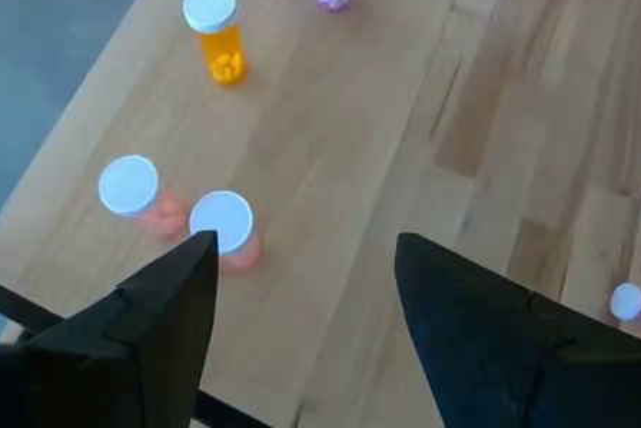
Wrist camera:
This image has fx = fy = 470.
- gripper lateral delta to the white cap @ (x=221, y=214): left by 32 millimetres
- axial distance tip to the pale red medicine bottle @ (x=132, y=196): 85 millimetres
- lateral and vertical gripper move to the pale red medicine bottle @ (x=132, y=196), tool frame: left by 70 millimetres / down by 21 millimetres
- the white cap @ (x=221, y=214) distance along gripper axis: 78 millimetres
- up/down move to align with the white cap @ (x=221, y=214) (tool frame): down by 26 millimetres
